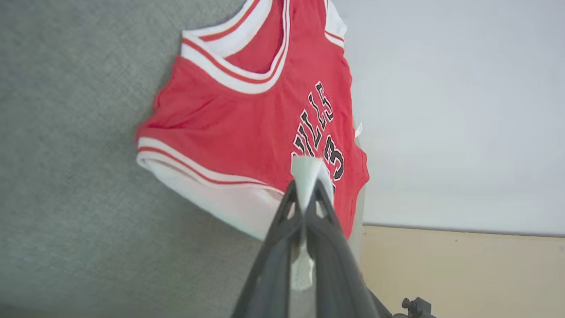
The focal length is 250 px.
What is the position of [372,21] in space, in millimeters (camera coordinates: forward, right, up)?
(604, 215, 327)

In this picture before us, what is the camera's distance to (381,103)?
2.496ft

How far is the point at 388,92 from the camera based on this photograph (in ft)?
2.395

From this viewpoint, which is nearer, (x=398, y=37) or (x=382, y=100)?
(x=398, y=37)

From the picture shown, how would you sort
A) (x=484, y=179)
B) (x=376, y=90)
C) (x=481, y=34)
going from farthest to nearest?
(x=484, y=179) > (x=376, y=90) > (x=481, y=34)

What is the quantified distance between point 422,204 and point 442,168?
0.255m

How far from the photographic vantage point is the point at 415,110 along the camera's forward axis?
0.750m

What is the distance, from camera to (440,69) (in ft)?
2.108

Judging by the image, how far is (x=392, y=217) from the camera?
121.3cm

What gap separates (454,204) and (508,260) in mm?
310

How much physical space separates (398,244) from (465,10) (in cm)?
97.1

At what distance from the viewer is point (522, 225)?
1.026m

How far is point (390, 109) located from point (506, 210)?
76.3 cm

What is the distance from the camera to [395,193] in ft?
3.475

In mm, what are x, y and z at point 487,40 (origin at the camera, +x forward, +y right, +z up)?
(558, 479, 281)

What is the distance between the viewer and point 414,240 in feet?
3.661

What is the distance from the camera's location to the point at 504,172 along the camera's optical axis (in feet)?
2.703

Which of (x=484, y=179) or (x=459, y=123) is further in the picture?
(x=484, y=179)

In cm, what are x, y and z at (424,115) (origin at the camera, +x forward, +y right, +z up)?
(75.1, 43.8, 13.6)

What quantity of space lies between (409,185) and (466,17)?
64.1cm

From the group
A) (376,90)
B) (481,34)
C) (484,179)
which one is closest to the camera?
(481,34)

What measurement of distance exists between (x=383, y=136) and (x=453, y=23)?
0.378 metres

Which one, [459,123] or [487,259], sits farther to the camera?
[487,259]
